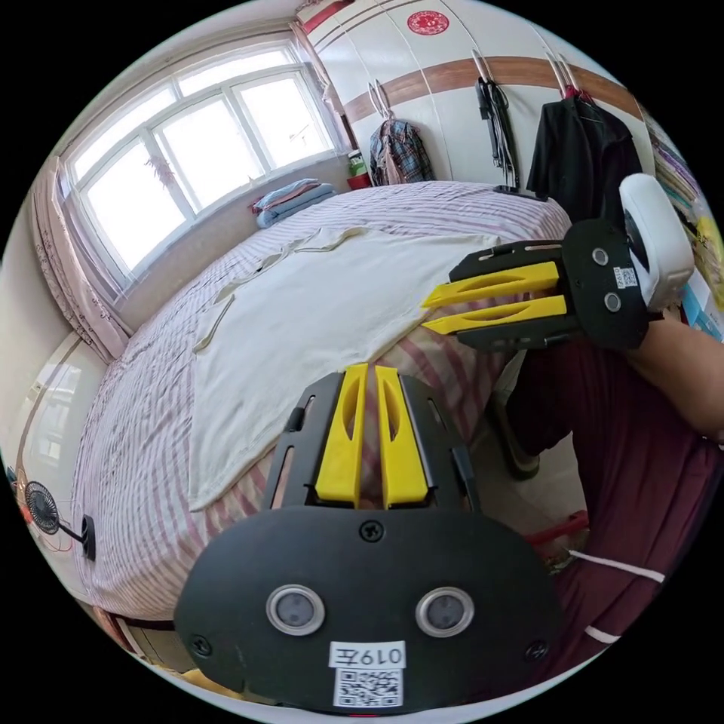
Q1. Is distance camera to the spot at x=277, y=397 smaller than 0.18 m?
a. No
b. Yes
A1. a. No

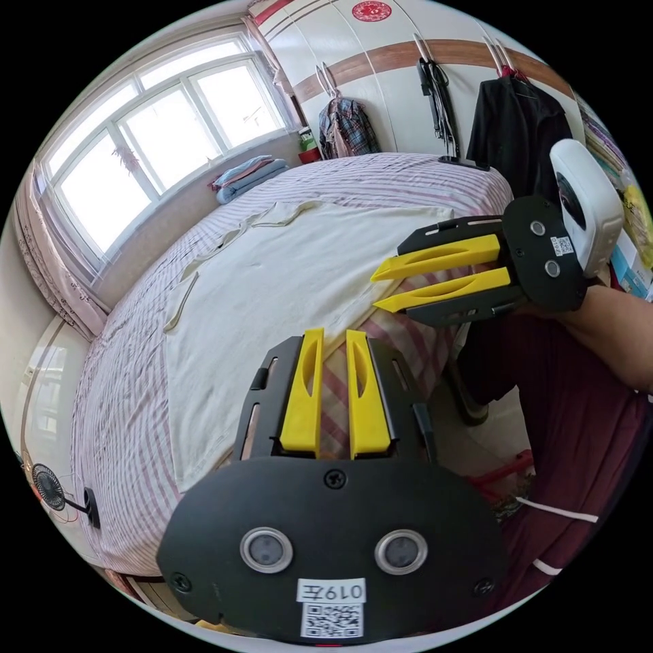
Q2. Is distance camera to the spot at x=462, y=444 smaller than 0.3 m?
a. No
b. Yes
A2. a. No

